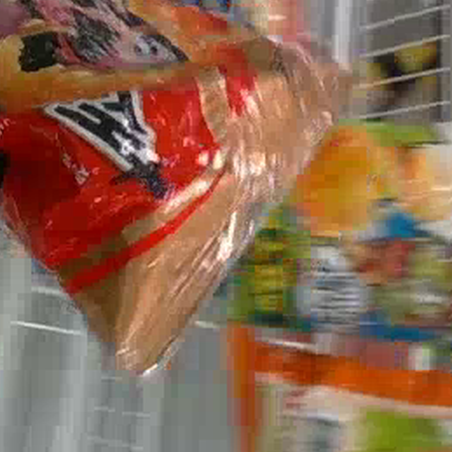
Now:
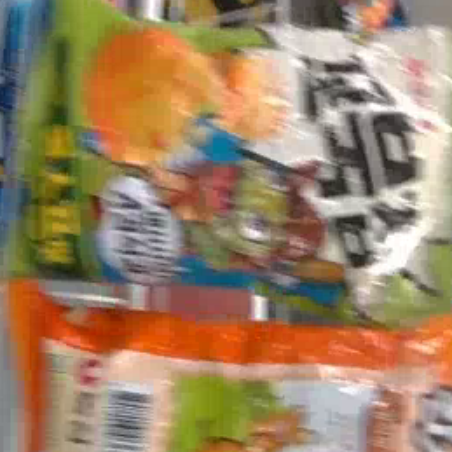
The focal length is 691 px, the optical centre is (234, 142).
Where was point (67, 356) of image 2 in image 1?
[274, 387]
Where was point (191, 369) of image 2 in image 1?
[371, 404]
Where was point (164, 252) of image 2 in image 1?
[352, 308]
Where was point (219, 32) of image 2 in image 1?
[398, 127]
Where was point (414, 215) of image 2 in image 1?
out of view
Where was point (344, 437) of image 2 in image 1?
out of view
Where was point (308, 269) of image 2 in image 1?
out of view
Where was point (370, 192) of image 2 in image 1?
out of view
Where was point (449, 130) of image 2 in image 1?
out of view
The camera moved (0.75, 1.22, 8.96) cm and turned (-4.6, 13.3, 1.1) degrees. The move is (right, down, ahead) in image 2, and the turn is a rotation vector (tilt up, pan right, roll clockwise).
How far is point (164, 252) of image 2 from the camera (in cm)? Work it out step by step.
Same point in image 1: (352, 308)
Lens distortion: small
Without the rotation = (352, 308) rotated by (4.6, -13.3, -1.1) degrees = (192, 248)
Disparity in x = 192 - 164 = 28 px
Pixels from centre = 192 - 234 = -42 px
Depth = (focal length * move right - pixels from centre * move ahead) / disparity = (691 * 0.75 - (-42) * 8.96) / 28 = (518.25 - (-376.32)) / 28 = 894.57 / 28 = 31.9 cm
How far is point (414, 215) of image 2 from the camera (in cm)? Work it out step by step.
Same point in image 1: out of view, so can't triangulate
Depth by eye ≈ 33.4 cm
